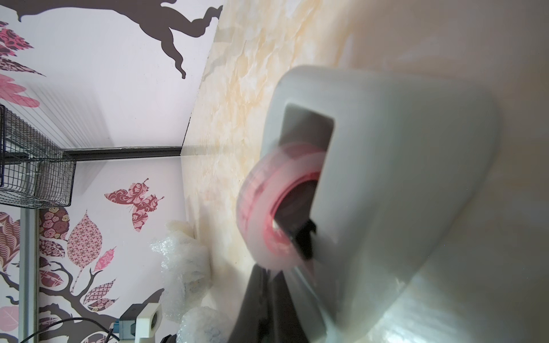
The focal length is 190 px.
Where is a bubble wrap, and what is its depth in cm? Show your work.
Pixel: (186, 261)
Edges: (162, 278), (210, 270)
Apparent span = √((210 − 162)² + (278 − 270)²) = 49 px
Physical span ≈ 9.4 cm
Depth = focal length × physical span / apparent span = 190 × 9.4 / 49 = 36.4 cm
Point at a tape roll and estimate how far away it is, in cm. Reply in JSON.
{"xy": [290, 166], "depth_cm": 6.3}
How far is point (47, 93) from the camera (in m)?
0.425
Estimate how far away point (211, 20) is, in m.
0.322
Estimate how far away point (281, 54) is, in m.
0.151
